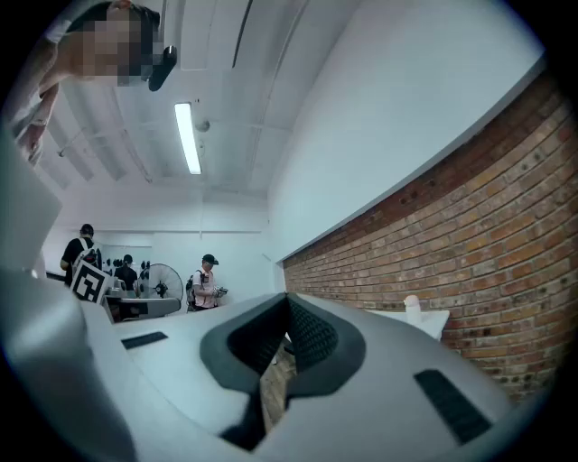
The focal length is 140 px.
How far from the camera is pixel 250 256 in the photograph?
2.61m

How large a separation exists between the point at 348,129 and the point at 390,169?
484 mm

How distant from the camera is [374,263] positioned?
829mm

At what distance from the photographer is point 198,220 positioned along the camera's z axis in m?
2.48

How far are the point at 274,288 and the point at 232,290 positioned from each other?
0.77 m

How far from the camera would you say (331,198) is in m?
1.05

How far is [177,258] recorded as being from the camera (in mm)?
2088

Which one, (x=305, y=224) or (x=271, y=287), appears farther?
(x=271, y=287)

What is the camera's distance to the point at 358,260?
965mm

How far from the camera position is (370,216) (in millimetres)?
870

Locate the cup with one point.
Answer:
(411,305)

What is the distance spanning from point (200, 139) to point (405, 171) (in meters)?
2.55

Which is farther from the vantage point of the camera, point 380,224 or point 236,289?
point 236,289

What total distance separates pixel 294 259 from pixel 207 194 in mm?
2378

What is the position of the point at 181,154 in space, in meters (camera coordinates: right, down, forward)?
(-1.998, -1.344, 1.939)

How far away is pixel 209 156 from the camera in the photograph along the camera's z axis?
2066 mm

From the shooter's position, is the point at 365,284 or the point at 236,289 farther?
the point at 236,289

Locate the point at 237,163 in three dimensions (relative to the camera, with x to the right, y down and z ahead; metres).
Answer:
(-0.980, -1.209, 2.349)
